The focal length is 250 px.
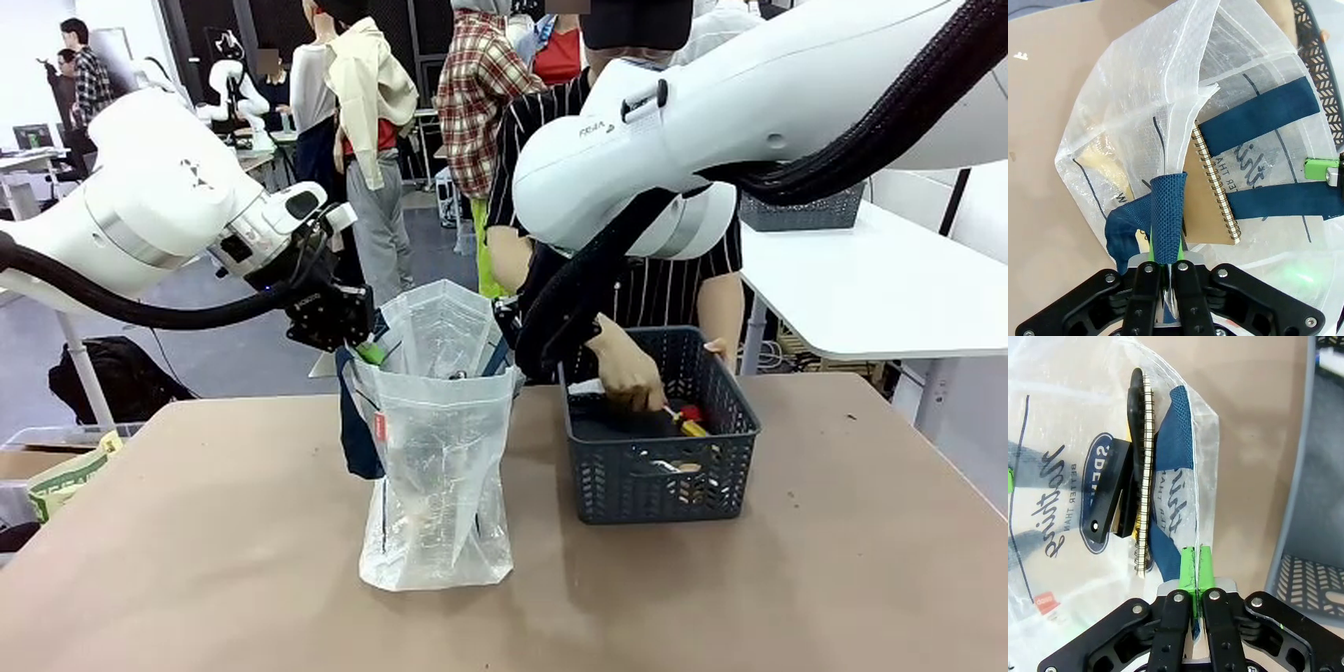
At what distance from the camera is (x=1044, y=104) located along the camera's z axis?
298 millimetres

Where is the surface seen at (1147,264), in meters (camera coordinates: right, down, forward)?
(-0.013, 0.044, 0.109)

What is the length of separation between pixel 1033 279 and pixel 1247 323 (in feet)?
1.01

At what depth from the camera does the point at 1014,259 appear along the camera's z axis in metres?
0.27

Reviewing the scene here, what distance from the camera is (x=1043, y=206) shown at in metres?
0.30

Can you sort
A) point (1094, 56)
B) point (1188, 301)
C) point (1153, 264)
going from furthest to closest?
point (1094, 56) > point (1153, 264) > point (1188, 301)

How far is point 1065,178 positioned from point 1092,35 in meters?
0.21

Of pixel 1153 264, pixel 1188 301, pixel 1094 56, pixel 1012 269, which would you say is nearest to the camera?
pixel 1188 301

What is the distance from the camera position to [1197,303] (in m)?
0.08

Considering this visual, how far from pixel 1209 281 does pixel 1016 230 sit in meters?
0.28

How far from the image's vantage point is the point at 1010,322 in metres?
0.26

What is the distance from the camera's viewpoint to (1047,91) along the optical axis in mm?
299

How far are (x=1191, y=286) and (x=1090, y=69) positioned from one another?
1.065ft

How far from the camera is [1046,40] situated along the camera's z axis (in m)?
0.29

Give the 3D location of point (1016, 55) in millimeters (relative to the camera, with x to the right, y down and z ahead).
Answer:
(-216, -154, 273)

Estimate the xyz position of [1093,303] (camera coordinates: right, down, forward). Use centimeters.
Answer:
(-3.3, 5.4, 8.8)

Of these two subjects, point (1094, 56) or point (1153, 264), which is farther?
point (1094, 56)

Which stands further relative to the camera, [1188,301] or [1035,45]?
[1035,45]

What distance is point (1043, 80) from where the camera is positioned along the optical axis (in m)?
0.29

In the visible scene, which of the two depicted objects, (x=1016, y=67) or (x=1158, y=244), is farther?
(x=1016, y=67)

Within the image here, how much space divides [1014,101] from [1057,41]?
10.5cm

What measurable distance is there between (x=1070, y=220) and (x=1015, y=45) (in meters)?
0.26

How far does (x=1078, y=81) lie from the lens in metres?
0.32
